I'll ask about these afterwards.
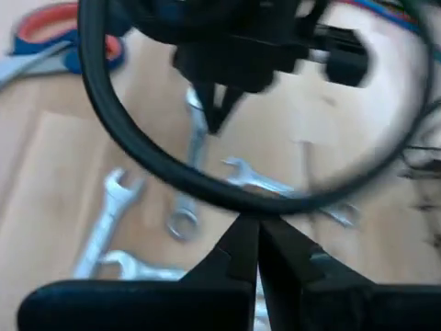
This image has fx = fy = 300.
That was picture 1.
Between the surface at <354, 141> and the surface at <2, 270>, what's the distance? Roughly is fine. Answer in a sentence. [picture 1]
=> The segment joining the surface at <354, 141> and the surface at <2, 270> has a length of 31 cm.
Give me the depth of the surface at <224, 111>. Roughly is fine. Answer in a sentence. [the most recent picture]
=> The surface at <224, 111> appears at a camera distance of 23 cm.
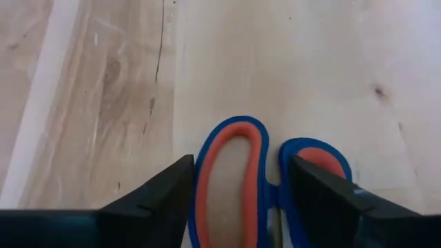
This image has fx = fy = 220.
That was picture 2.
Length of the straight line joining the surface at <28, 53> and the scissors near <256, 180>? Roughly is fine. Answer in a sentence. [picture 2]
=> Measured in 3D, the distance from the surface at <28, 53> to the scissors near <256, 180> is 12 cm.
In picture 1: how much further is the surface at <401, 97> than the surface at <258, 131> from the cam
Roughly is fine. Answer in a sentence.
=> The additional distance from the camera to the surface at <401, 97>, beyond the surface at <258, 131>, is 8 cm.
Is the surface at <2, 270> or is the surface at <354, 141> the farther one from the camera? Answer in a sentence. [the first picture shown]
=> From the camera's viewpoint, the farther of the surface at <2, 270> and the surface at <354, 141> is the surface at <354, 141>.
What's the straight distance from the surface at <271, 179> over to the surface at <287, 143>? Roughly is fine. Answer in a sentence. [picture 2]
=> Measured in 3D, the distance from the surface at <271, 179> to the surface at <287, 143> is 2 cm.
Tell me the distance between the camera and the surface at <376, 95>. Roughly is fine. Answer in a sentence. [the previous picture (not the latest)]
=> Relative to the camera, the surface at <376, 95> sits at a depth of 35 cm.
